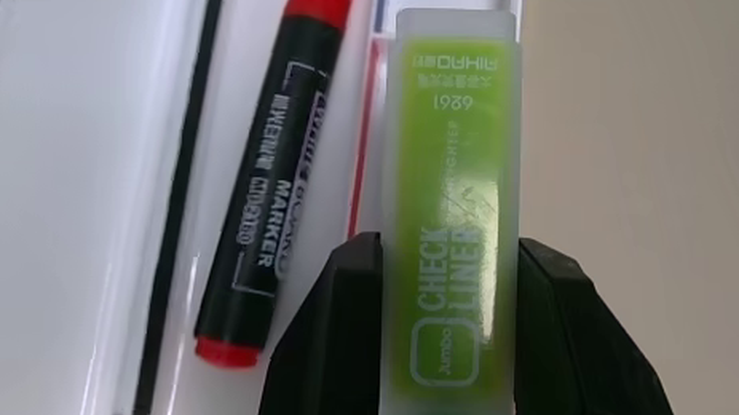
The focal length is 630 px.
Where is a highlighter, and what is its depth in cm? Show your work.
Location: (452, 224)
Edges: (385, 254), (516, 257)
Size in pixels = √((516 - 385)² + (257 - 254)²) = 131 px
Physical size ≈ 2.2 cm
Depth = focal length · physical size / size in pixels = 630 · 2.2 / 131 = 10.6 cm
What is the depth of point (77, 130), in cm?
15.2
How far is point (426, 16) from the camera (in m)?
0.109
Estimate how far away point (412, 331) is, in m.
0.105
